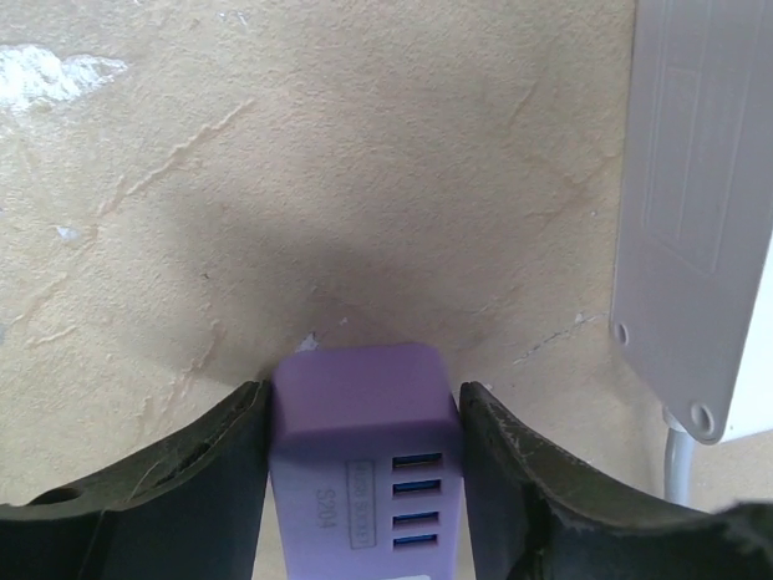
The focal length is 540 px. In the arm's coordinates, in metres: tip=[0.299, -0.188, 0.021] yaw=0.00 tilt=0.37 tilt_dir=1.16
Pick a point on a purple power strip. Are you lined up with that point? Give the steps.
Purple power strip: pixel (367, 426)
Going straight down, the gripper lands at: (368, 394)
Offset right in the image ≈ -0.003 m
Offset up in the image ≈ 0.010 m (measured in the arm's xy plane; from this camera angle, the point appears below the landing spot)
Image right, in the arm's axes = (cos(yaw), sin(yaw)) = (cos(0.00), sin(0.00)) = (1.000, 0.000)
Image up, in the arm's axes = (-sin(yaw), cos(yaw)) = (0.000, 1.000)
Move = offset right × image right + offset up × image up = -0.003 × (1.000, 0.000) + 0.010 × (0.000, 1.000) = (-0.003, 0.010) m
Goal = tip + move = (0.299, -0.188) + (-0.003, 0.010) = (0.296, -0.178) m
Length of the move = √((-0.003)² + 0.010²) = 0.010 m
Lined up (within 0.02 m)? 0.010 < 0.02, so yes
